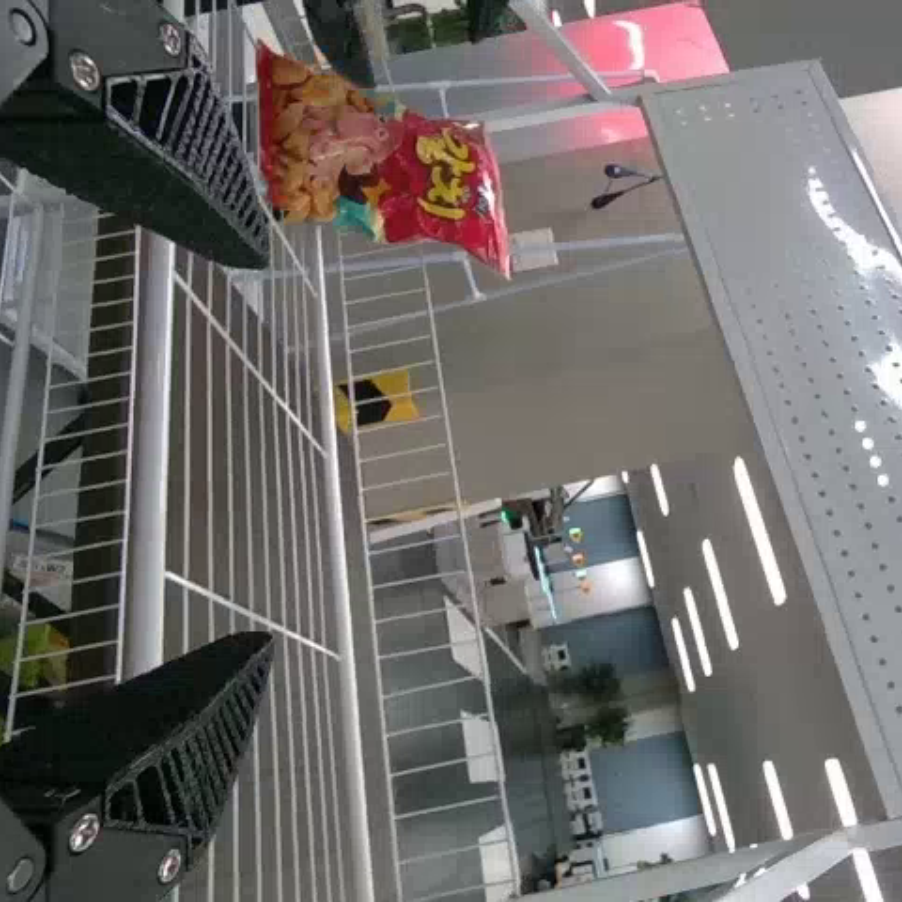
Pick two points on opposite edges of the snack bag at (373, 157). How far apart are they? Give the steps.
Actual size ≈ 20.4 cm
Opposite edges: (260, 129), (499, 189)
Apparent size = √((499 − 260)² + (189 − 129)²) = 246 px
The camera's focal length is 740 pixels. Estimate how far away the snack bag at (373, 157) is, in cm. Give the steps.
Depth = focal length × actual size ÷ apparent size = 740 × 20.4 ÷ 246 = 61.4 cm
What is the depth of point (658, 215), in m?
1.97
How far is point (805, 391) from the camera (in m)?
0.61
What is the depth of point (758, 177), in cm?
70.3
